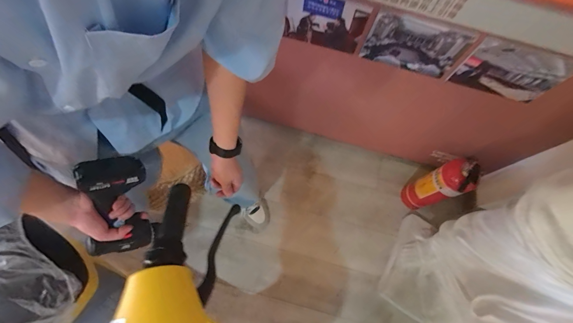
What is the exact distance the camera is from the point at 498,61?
733 millimetres

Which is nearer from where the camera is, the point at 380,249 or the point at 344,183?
the point at 380,249

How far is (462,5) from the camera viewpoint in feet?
2.065

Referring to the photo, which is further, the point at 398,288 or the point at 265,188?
the point at 265,188

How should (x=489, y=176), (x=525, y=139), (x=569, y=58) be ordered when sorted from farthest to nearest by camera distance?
(x=489, y=176)
(x=525, y=139)
(x=569, y=58)

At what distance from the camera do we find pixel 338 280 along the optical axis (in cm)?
119.1

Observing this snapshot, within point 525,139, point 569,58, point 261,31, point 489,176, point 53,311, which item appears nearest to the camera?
point 261,31

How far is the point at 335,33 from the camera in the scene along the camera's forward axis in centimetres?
78.2

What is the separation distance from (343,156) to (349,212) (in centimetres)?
28.9

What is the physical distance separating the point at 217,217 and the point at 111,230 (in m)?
0.700

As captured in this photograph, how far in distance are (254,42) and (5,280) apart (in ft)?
2.041

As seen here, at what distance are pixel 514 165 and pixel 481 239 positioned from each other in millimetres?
595

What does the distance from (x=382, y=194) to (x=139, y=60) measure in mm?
1269

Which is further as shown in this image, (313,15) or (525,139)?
(525,139)

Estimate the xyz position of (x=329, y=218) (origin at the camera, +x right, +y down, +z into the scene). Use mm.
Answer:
(204, 270, 1316)

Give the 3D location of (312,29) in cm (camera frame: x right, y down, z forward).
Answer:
(7.4, -37.5, 79.2)

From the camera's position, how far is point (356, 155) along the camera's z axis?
4.726ft

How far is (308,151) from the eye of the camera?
1427mm

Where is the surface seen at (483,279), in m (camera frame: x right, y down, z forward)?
(0.651, 0.391, 0.921)

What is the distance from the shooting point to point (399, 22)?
707 mm

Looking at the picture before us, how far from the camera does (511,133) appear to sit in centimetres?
104.4

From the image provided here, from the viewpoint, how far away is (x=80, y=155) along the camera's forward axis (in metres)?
0.539

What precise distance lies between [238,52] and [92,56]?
0.682 feet
